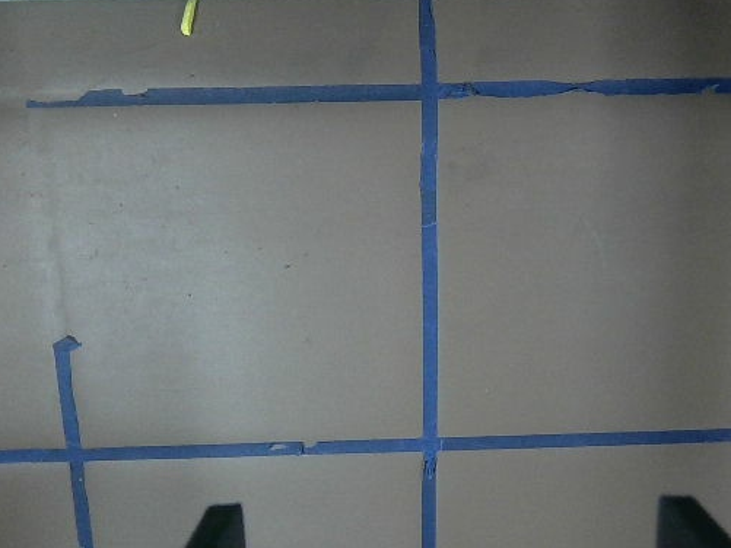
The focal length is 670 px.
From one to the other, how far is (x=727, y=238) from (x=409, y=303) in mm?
220

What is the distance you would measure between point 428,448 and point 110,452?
8.84 inches

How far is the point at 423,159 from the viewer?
0.437m

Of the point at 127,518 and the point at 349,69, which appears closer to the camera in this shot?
the point at 349,69

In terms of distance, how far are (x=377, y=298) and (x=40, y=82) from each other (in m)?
0.253

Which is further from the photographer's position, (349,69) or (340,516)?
(340,516)

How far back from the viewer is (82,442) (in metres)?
0.484

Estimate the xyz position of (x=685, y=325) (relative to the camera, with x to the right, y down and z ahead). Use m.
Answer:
(0.222, 0.036, 0.459)

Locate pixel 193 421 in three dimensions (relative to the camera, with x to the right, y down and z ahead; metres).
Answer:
(-0.120, 0.104, 0.479)

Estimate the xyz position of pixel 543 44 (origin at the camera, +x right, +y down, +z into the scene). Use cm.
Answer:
(11.2, -14.5, 42.1)

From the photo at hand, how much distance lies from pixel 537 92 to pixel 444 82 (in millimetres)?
60

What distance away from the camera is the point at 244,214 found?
0.447 m

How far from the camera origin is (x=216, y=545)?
0.418 feet

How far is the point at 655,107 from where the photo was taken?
1.403ft

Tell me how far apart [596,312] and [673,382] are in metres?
0.078

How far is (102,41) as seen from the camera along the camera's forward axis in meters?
0.425

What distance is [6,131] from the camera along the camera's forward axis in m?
0.438

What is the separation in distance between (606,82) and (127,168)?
31.2 centimetres

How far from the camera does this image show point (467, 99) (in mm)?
429

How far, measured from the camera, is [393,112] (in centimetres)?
43.2
